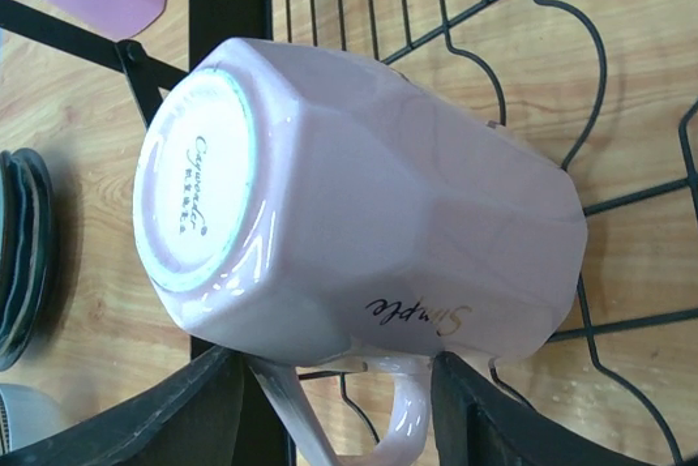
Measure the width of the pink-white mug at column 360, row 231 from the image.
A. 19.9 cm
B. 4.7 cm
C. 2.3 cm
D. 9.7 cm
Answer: D. 9.7 cm
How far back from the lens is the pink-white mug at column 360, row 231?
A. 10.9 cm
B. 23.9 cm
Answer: A. 10.9 cm
